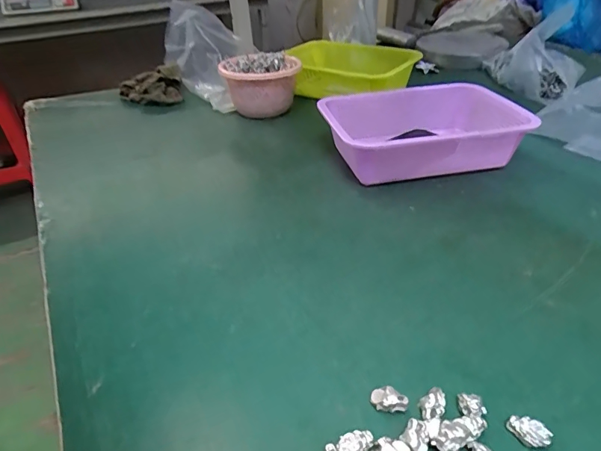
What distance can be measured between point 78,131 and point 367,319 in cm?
64.3

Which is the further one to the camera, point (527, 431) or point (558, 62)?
point (558, 62)

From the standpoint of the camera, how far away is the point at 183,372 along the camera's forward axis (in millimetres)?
348

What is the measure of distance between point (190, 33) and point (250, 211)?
1.850 feet

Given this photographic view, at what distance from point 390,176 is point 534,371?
0.996ft

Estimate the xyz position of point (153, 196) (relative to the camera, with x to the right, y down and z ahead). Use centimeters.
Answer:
(-20.4, -4.0, 60.5)

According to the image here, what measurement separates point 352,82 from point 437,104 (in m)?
0.22

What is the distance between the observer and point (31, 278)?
56.78 inches

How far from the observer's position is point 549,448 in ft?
0.95

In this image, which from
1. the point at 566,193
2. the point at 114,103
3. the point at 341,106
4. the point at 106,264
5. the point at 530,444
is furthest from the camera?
the point at 114,103

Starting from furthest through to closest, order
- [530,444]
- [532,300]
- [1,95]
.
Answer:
[1,95] > [532,300] > [530,444]

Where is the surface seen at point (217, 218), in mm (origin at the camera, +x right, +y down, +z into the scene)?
(-101, -9, 536)

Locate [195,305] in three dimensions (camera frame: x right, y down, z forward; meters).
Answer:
(-0.098, 0.075, 0.409)

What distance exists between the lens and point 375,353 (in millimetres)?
363

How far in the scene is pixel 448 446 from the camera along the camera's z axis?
0.27 m

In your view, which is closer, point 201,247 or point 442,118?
point 201,247

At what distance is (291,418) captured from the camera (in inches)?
12.41

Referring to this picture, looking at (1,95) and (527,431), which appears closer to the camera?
(527,431)

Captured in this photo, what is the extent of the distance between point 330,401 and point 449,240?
249 millimetres

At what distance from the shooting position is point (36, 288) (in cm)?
142.1

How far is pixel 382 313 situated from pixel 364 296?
0.088 feet

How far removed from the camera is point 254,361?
1.184 ft

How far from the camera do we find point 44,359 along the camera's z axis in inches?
46.38
